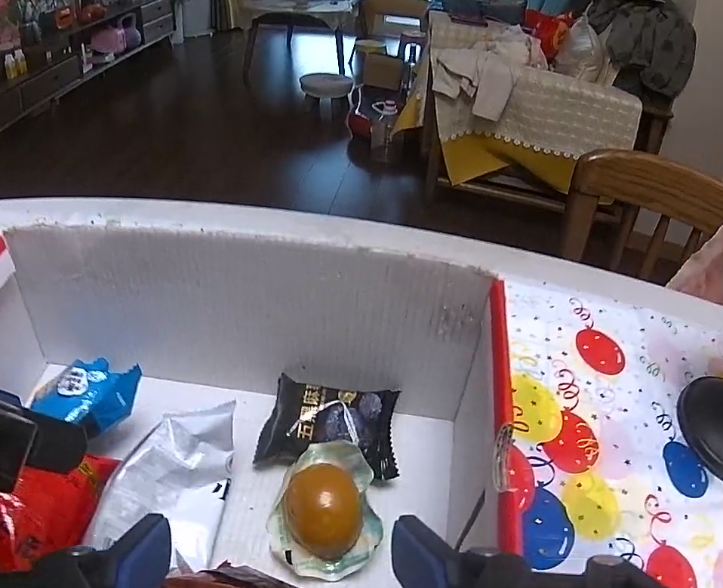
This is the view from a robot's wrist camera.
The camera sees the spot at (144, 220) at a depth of 50.0 centimetres.
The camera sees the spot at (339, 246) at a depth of 28.4 centimetres.
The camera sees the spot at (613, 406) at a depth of 36.2 centimetres.
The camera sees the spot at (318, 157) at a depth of 241.9 centimetres.
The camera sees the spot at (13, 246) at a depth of 29.0 centimetres.
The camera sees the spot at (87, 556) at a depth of 8.5 centimetres.
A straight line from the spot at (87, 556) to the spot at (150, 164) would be 247.1 centimetres long.
